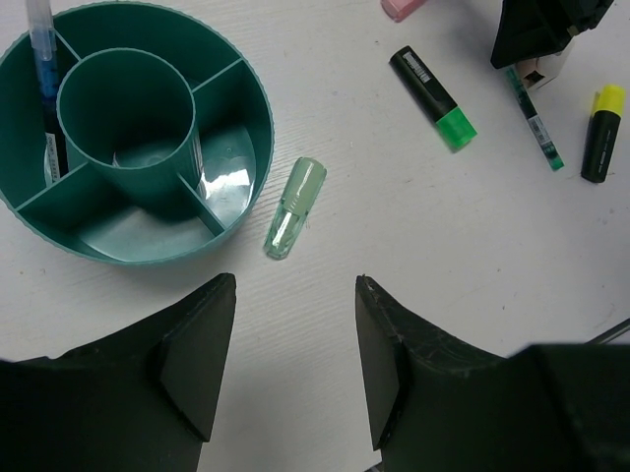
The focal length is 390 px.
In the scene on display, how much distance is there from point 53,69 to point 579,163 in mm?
466

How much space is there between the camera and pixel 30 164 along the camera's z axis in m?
0.227

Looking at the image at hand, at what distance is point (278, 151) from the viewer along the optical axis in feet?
1.068

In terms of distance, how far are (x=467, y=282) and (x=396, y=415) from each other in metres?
0.303

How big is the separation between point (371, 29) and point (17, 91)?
292 millimetres

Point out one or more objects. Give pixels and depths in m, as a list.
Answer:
- teal organiser (232,147): 0.297 m
- green pen (536,123): 0.387 m
- mint-green marker (295,207): 0.315 m

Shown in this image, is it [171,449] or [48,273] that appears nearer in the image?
[171,449]

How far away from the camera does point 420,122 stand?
36.1cm

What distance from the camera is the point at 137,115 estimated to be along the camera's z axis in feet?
0.779

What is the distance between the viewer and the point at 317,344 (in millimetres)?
314

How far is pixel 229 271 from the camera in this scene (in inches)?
11.99

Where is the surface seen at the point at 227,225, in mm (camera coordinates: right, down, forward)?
(-61, -11, 295)

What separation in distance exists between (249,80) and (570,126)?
35.7 centimetres

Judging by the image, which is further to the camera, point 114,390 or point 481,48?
point 481,48

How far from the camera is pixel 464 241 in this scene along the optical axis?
1.174 ft

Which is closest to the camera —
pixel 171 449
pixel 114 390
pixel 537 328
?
pixel 114 390

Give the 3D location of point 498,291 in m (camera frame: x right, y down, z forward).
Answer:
(0.179, 0.049, 0.360)

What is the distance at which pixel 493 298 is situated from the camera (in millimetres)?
358
